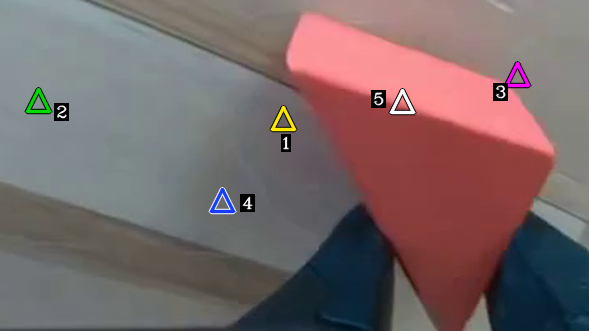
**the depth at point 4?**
11.2 cm

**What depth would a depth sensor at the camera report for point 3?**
10.8 cm

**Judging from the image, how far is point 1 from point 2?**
4.2 cm

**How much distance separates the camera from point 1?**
10.6 cm

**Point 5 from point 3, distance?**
4.4 cm

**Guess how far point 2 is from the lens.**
10.1 cm

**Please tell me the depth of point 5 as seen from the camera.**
7.8 cm

